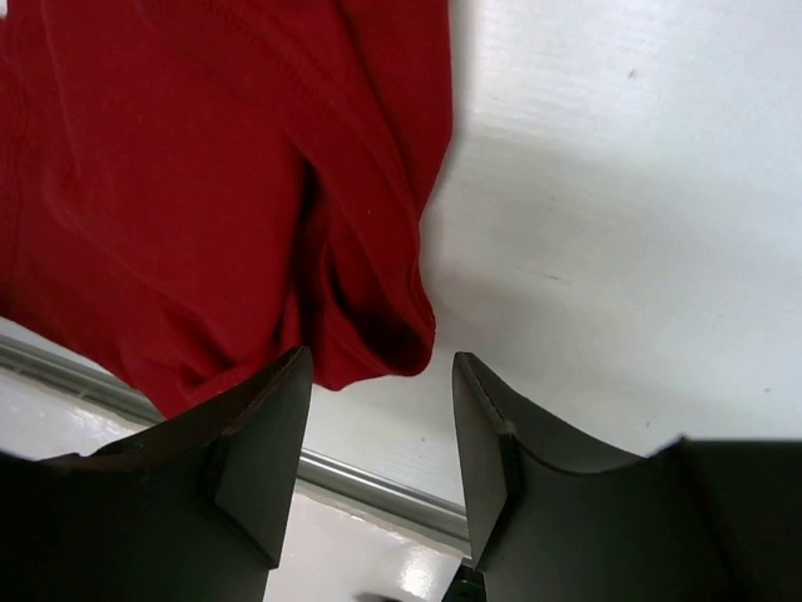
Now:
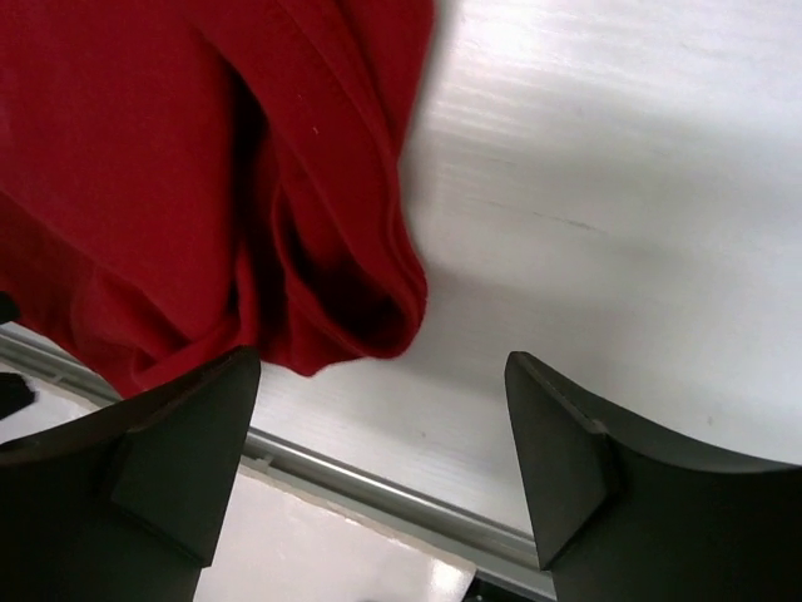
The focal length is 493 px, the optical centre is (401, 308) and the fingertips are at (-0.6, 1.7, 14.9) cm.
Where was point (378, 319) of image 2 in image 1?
[399, 344]
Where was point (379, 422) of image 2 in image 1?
[384, 431]
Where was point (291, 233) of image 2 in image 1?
[333, 277]
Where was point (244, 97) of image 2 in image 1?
[310, 178]
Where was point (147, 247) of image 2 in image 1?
[212, 286]
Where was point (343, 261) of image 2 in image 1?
[373, 302]
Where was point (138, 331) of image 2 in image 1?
[191, 354]
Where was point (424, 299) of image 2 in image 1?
[433, 330]
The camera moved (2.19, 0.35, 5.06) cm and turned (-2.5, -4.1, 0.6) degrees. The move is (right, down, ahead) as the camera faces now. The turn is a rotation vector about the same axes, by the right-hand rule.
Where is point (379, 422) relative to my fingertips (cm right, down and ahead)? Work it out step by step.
Match in image 1: (384, 431)
Lens distortion: small
Without the rotation = (384, 431) rotated by (2.5, 4.1, -0.6) degrees = (420, 408)
Shift in x = 420 − 379 = 41 px
Pixels from centre = 420 − 401 = 19 px
Depth = (focal length × move right − pixels from centre × move ahead) / shift = (493 × 2.19 − 19 × 5.06) / 41 = (1079.67 − 96.14) / 41 = 983.53 / 41 = 24.0 cm
Right of the camera = (x − centre x) × depth / focal length = (379 − 401) × 24.0 / 493 = -1.1 cm
Down from the camera = (y − centre y) × depth / focal length = (422 − 308) × 24.0 / 493 = 5.5 cm
Offset = (right, down, depth) − fingertips = (-1.1, 5.5, 24.0) − (-0.6, 1.7, 14.9) = (-0.5, 3.8, 9.1) cm
Is that point where the fingertips would close? no
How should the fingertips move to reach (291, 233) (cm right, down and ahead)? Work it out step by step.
Match in image 1: (333, 277)
Lens distortion: small
Without the rotation = (333, 277) rotated by (2.5, 4.1, -0.6) degrees = (368, 256)
Shift in x = 368 − 291 = 77 px
Pixels from centre = 368 − 401 = -33 px
Depth = (focal length × move right − pixels from centre × move ahead) / shift = (493 × 2.19 − (-33) × 5.06) / 77 = (1079.67 − (-166.98)) / 77 = 1246.65 / 77 = 16.2 cm
Right of the camera = (x − centre x) × depth / focal length = (291 − 401) × 16.2 / 493 = -3.6 cm
Down from the camera = (y − centre y) × depth / focal length = (233 − 308) × 16.2 / 493 = -2.5 cm
Offset = (right, down, depth) − fingertips = (-3.6, -2.5, 16.2) − (-0.6, 1.7, 14.9) = (-3.0, -4.2, 1.3) cm
Is that point where the fingertips would close? no
